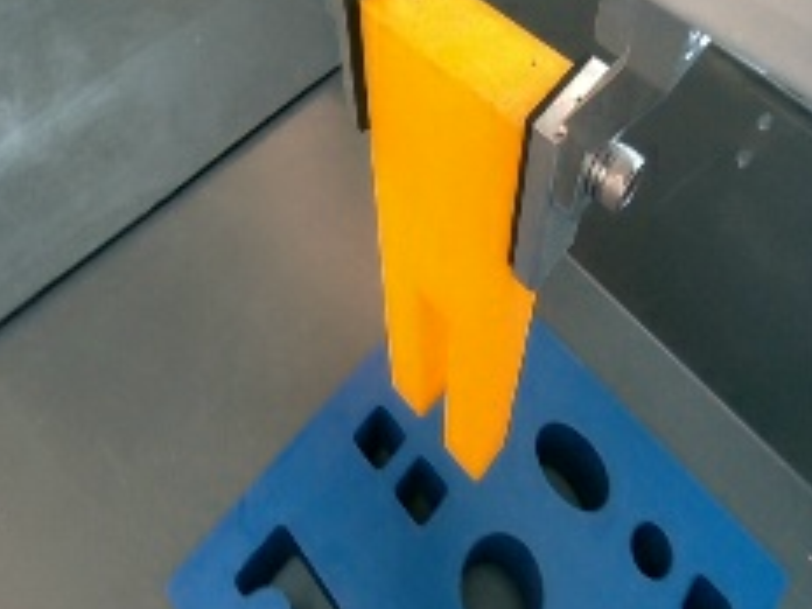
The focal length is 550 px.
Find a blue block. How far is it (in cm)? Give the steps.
Location: (635, 589)
Edges: (215, 528), (743, 528)
Size in the image = 743 − 215 = 528 px
Real size ≈ 28.1 cm
Distance from the camera = focal length × real size / size in the image = 550 × 28.1 / 528 = 29.3 cm
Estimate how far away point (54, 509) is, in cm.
32.8
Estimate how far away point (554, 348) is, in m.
0.337
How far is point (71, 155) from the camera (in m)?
0.397
